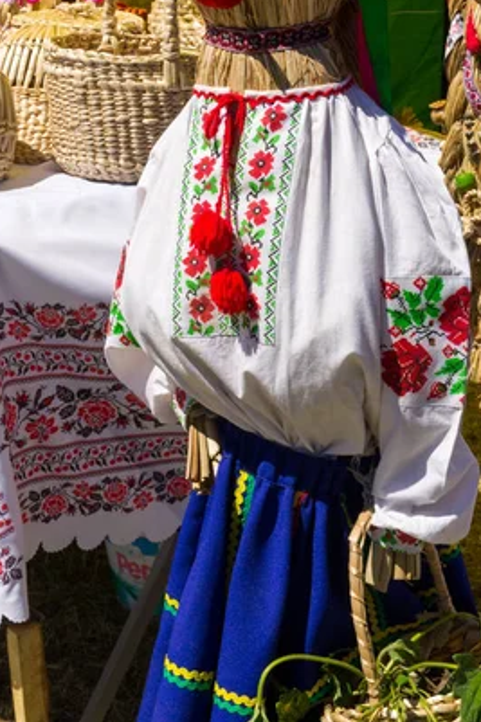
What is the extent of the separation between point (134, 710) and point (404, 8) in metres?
3.12

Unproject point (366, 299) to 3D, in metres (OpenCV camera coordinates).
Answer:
(0.11, -0.05, 1.07)

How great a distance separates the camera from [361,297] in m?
1.06

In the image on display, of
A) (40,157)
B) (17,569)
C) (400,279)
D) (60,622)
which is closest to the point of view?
(400,279)

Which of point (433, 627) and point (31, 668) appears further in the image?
point (31, 668)

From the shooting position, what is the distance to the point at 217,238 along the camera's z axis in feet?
3.59

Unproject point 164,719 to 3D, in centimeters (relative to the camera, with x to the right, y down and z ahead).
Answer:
(-8, 37, 127)

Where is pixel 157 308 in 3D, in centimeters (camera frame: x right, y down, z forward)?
(-8, -5, 116)

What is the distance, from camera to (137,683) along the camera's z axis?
85.1 inches

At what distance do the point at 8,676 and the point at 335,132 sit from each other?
1.44 meters

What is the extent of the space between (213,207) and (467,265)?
9.5 inches

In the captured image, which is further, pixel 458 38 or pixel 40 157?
pixel 40 157

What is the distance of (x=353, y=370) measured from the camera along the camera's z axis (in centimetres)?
108

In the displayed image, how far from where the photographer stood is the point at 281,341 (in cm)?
110

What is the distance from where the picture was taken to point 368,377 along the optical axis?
109cm

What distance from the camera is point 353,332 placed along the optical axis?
3.49ft

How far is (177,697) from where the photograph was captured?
4.14 ft

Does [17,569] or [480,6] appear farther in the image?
[17,569]

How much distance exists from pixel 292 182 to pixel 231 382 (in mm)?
196

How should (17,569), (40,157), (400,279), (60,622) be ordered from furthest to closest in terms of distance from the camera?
1. (60,622)
2. (40,157)
3. (17,569)
4. (400,279)

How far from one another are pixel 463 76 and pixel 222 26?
241mm

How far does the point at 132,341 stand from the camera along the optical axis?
50.9 inches

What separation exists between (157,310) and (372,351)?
8.5 inches
